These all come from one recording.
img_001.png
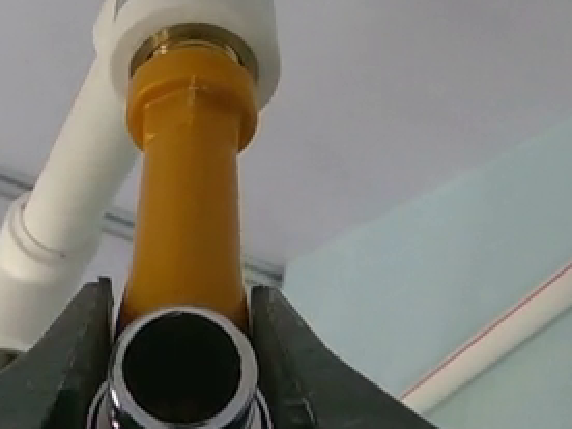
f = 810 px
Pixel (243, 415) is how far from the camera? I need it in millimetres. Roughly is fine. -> 101 millimeters
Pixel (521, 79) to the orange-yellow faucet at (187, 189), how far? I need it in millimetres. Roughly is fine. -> 552 millimeters
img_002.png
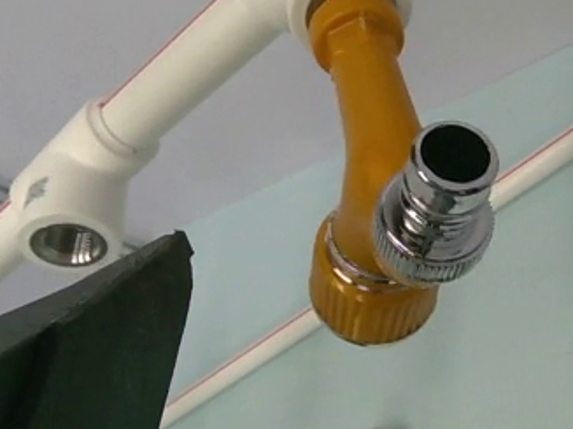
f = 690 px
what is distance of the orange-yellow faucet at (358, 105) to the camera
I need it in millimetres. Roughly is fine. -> 170 millimeters
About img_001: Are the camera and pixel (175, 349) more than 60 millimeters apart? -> yes
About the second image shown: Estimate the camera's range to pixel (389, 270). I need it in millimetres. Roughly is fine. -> 136 millimeters
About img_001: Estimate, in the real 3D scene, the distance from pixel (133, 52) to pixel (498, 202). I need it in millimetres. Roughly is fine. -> 597 millimeters
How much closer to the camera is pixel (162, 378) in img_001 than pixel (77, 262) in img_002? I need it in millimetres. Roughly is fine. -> 180 millimeters
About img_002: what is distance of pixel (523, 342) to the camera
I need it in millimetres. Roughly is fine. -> 540 millimeters
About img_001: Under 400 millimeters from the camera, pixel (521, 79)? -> no
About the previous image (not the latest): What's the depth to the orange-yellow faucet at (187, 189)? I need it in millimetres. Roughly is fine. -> 141 millimeters
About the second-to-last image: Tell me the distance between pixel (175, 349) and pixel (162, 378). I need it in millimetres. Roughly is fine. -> 4 millimeters
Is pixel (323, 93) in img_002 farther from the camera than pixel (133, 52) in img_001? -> yes
